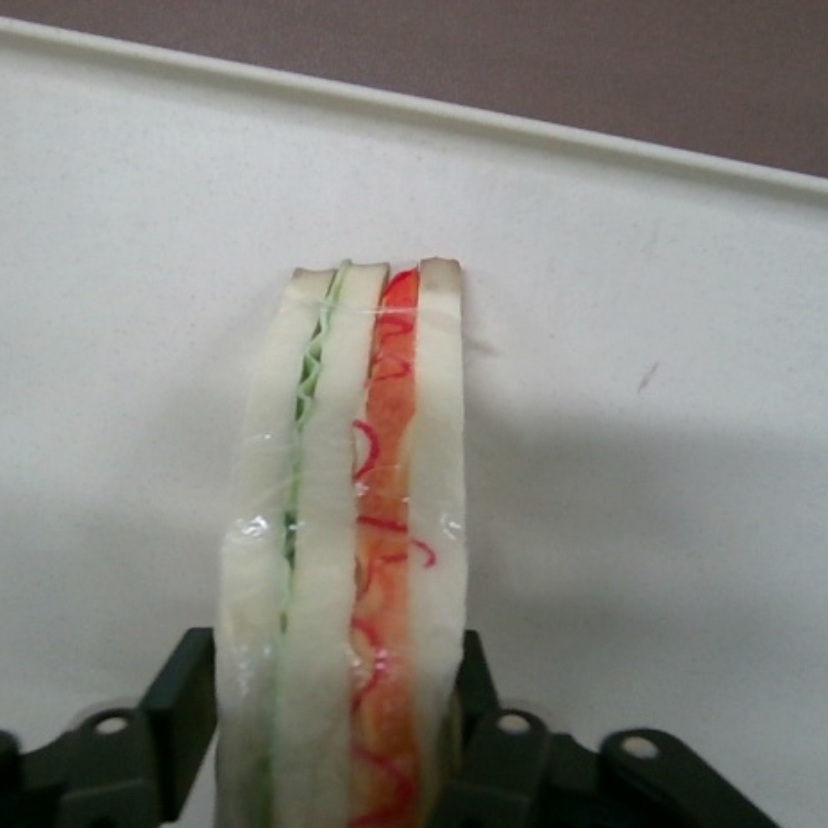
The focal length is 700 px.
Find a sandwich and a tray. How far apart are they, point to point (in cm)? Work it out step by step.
Sandwich: pixel (347, 519), depth ≈ 14.2 cm
Tray: pixel (25, 358), depth ≈ 20.3 cm
Difference in the image plane ≈ 10.6 cm
Depth difference = 20.3 − 14.2 = 6.1 cm
Distance = √(difference in the image plane² + depth difference²) = √(10.6² + 6.1²) = 12.2 cm
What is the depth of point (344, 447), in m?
0.149
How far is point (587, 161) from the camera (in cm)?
18.6
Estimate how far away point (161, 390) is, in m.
0.203
